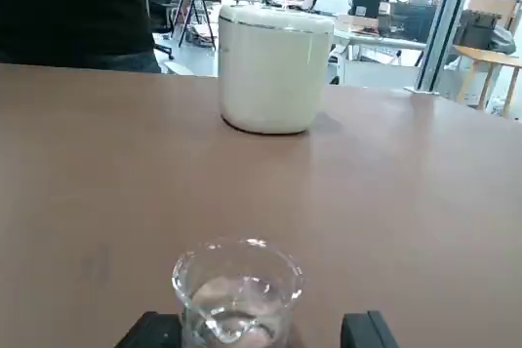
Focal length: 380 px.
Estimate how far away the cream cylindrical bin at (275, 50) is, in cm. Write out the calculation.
Real size ≈ 13.5 cm
Opposite edges: (264, 132), (277, 10)
Size in the image = sqrt((277 - 264)^2 + (132 - 10)^2) = 123 px
Distance = focal length * real size / size in the image = 380 * 13.5 / 123 = 41.7 cm
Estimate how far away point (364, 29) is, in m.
2.438
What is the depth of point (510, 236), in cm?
32.2
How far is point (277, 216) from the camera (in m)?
0.301
